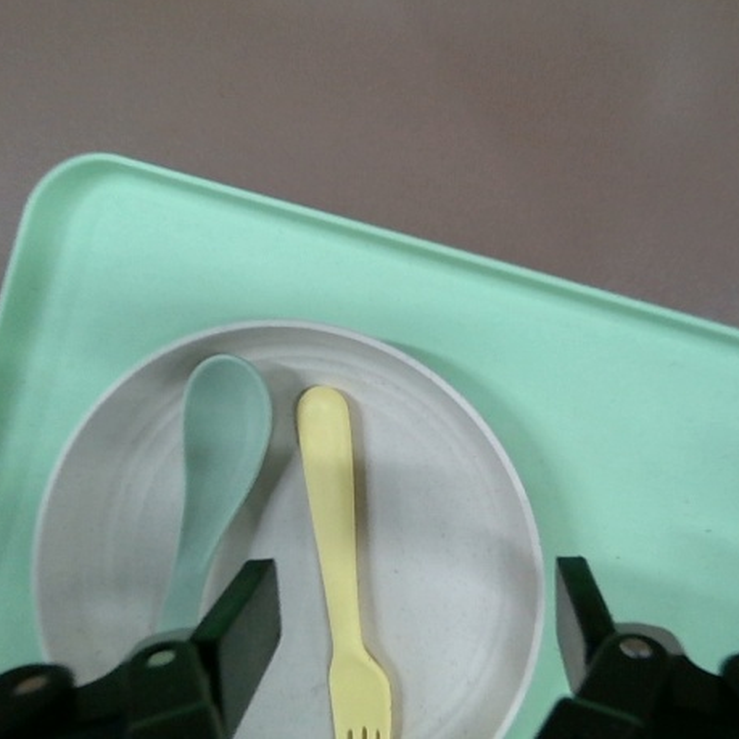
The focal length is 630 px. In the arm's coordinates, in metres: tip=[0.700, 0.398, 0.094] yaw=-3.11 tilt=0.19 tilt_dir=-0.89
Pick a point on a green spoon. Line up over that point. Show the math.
Green spoon: pixel (226, 409)
Where the gripper would land: (454, 511)
Gap right in the image ≈ -0.084 m
Gap up in the image ≈ 0.043 m
Image right, in the arm's axes = (cos(yaw), sin(yaw)) = (cos(-3.11), sin(-3.11)) = (-1.000, -0.032)
Image up, in the arm's axes = (-sin(yaw), cos(yaw)) = (0.032, -1.000)
Move = gap right · image right + gap up · image up = -0.084 · (-1.000, -0.032) + 0.043 · (0.032, -1.000) = (0.085, -0.040) m
Goal = tip + move = (0.700, 0.398) + (0.085, -0.040) = (0.785, 0.358) m
Length of the move = √(0.085² + (-0.040)²) = 0.094 m
Lined up already (within 0.02 m)? 0.094 ≥ 0.02, so no
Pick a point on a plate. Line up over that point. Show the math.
Plate: pixel (448, 544)
Where the gripper would land: (454, 511)
Gap right in the image ≈ -0.002 m
Gap up in the image ≈ -0.013 m
Image right, in the arm's axes = (cos(yaw), sin(yaw)) = (cos(-3.11), sin(-3.11)) = (-1.000, -0.032)
Image up, in the arm's axes = (-sin(yaw), cos(yaw)) = (0.032, -1.000)
Move = gap right · image right + gap up · image up = -0.002 · (-1.000, -0.032) + (-0.013) · (0.032, -1.000) = (0.002, 0.013) m
Goal = tip + move = (0.700, 0.398) + (0.002, 0.013) = (0.702, 0.411) m
Length of the move = √(0.002² + 0.013²) = 0.013 m
Lined up already (within 0.02 m)? 0.013 < 0.02, so yes
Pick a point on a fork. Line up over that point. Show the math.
Fork: pixel (359, 683)
Where the gripper would land: (454, 511)
Gap right in the image ≈ -0.038 m
Gap up in the image ≈ -0.068 m
Image right, in the arm's axes = (cos(yaw), sin(yaw)) = (cos(-3.11), sin(-3.11)) = (-1.000, -0.032)
Image up, in the arm's axes = (-sin(yaw), cos(yaw)) = (0.032, -1.000)
Move = gap right · image right + gap up · image up = -0.038 · (-1.000, -0.032) + (-0.068) · (0.032, -1.000) = (0.036, 0.069) m
Goal = tip + move = (0.700, 0.398) + (0.036, 0.069) = (0.736, 0.467) m
Length of the move = √(0.036² + 0.069²) = 0.078 m
Lined up already (within 0.02 m)? 0.078 ≥ 0.02, so no
